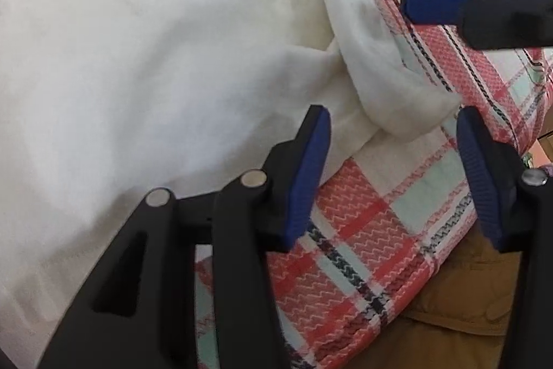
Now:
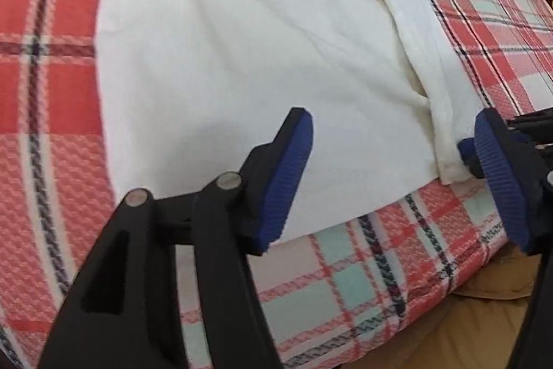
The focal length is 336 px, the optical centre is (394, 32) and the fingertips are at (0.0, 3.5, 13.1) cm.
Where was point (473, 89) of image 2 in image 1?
[401, 34]
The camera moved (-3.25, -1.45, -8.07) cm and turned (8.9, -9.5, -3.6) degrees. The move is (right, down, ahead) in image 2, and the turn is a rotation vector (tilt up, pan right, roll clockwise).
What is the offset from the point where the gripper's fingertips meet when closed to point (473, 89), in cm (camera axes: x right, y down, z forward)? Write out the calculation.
In image 1: (401, 34)
Lens distortion: too large to triangulate
Estimated depth ≈ 31.0 cm
Right of the camera ≈ 7.6 cm
Down from the camera ≈ 5.4 cm
Offset = (right, down, depth) - fingertips = (7.6, 5.4, 31.0) - (0.0, 3.5, 13.1) = (7.6, 1.9, 17.9) cm
If I closed now, would that point be between the fingertips? no
